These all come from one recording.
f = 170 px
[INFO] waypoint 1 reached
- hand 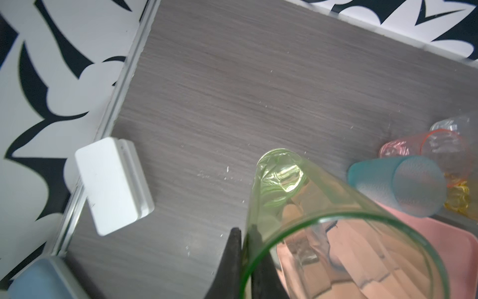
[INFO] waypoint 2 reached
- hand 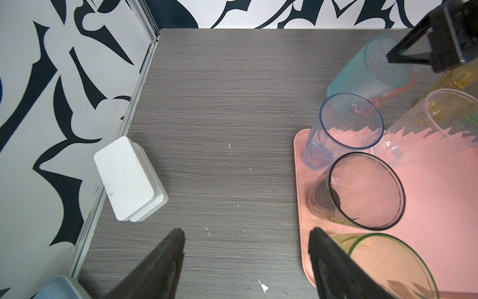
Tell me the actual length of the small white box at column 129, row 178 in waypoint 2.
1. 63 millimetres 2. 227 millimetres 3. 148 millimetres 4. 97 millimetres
3. 148 millimetres
